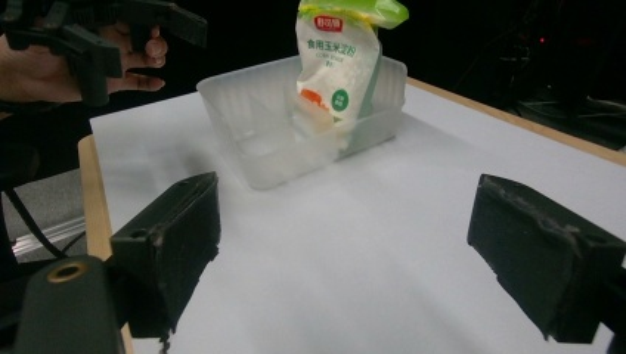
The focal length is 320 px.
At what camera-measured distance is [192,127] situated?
1.615 feet

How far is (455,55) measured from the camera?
154.0cm

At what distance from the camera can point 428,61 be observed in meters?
1.654

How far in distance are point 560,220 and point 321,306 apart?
0.205 meters

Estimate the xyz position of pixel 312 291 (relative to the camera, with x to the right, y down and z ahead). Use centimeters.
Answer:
(0.1, 9.1, 25.7)

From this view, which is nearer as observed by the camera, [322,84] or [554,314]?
[554,314]

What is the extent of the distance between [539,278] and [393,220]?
24.6 cm

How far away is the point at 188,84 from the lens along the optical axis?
3.814 ft

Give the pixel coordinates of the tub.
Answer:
[267,124]

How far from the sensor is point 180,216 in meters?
0.070

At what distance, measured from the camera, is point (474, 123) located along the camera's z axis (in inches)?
17.64

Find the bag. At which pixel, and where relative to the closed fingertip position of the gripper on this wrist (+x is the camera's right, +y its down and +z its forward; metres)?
(335, 67), offset (0.020, -0.139, 0.266)

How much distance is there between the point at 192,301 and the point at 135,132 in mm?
341

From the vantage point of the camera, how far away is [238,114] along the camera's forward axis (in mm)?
438

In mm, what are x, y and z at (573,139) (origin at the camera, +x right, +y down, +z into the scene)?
(349, -51, 424)

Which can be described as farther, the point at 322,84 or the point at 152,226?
the point at 322,84

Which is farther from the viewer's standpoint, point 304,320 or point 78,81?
point 78,81

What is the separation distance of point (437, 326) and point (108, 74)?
11.40 inches

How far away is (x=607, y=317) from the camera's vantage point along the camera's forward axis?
62 millimetres
